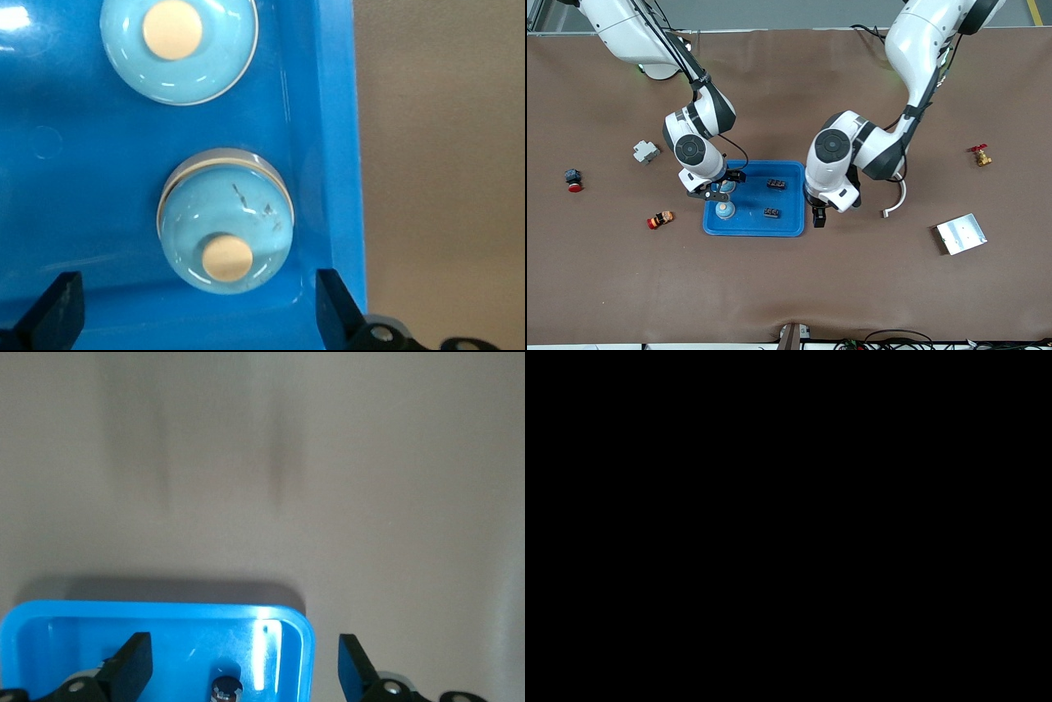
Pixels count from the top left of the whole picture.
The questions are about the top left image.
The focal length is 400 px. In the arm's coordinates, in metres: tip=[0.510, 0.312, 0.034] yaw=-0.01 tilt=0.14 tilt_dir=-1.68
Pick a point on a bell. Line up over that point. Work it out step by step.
Bell: pixel (225, 234)
Where the gripper would land: (199, 277)
Error right in the picture: about 0.011 m
Error up in the picture: about 0.022 m
Picture right, in the arm's axes = (cos(yaw), sin(yaw)) = (cos(-0.01), sin(-0.01)) = (1.000, -0.010)
Picture up, in the arm's axes = (-sin(yaw), cos(yaw)) = (0.010, 1.000)
Move = error right * picture right + error up * picture up = 0.011 * (1.000, -0.010) + 0.022 * (0.010, 1.000) = (0.011, 0.022) m
New position = tip + move = (0.510, 0.312) + (0.011, 0.022) = (0.521, 0.334) m
Length of the move = sqrt(0.011^2 + 0.022^2) = 0.025 m
Lined up before the move (within 0.02 m)? 0.025 >= 0.02, so no
